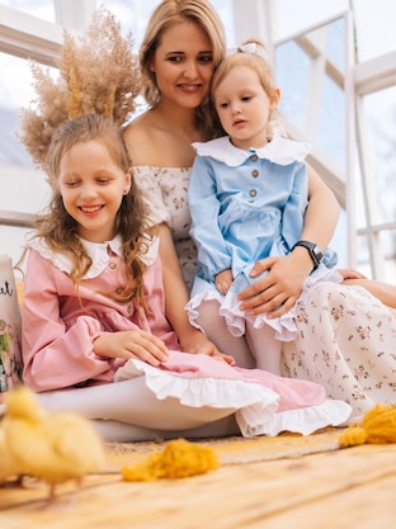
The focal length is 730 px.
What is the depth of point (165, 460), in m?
1.14
